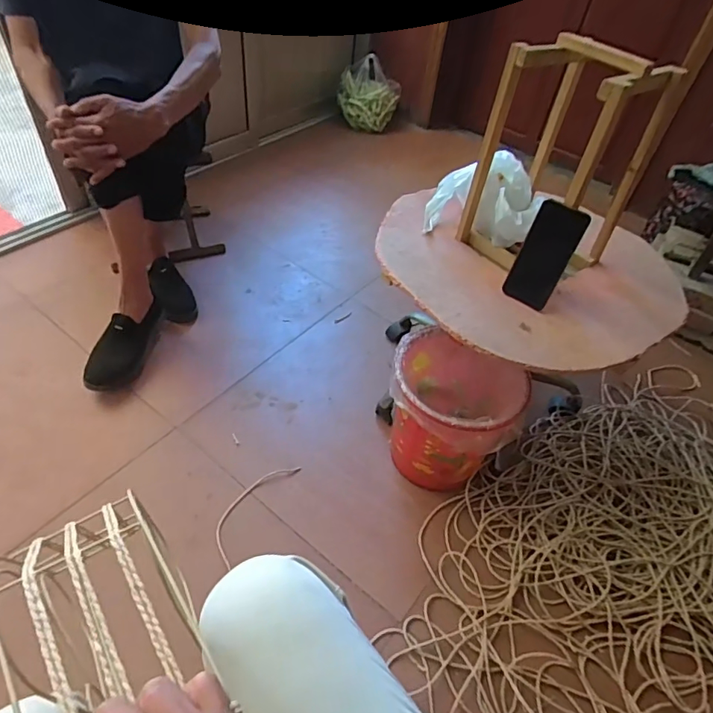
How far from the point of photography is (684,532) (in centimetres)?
93.8

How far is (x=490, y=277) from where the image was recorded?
84.3 centimetres

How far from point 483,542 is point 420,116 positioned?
5.531 feet

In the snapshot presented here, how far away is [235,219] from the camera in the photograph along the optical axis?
160.4 centimetres

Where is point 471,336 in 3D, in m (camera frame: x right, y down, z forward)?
(0.176, -0.030, 0.769)

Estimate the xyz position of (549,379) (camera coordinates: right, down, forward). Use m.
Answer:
(0.428, 0.051, 1.117)

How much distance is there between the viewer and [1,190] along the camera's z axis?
1.839m

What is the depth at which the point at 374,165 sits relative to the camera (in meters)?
2.056

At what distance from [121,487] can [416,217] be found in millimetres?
765

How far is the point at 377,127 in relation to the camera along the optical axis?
6.499 feet

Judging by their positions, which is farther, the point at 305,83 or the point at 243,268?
the point at 305,83

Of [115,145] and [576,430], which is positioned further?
[576,430]

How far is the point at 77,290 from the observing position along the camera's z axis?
1.309m

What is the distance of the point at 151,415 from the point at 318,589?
77.1cm

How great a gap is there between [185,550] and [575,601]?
705 millimetres

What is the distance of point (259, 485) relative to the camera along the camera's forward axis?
1.006 meters

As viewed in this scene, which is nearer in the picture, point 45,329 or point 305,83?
point 45,329

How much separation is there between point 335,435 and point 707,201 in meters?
1.190

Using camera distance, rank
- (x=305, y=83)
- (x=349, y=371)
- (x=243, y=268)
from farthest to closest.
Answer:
1. (x=305, y=83)
2. (x=243, y=268)
3. (x=349, y=371)

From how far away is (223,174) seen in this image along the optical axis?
6.026 feet

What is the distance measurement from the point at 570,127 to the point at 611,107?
0.758 ft

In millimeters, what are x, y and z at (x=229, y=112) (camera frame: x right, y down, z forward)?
(-429, -821, 1696)

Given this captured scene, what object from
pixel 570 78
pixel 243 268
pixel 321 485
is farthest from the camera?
pixel 243 268
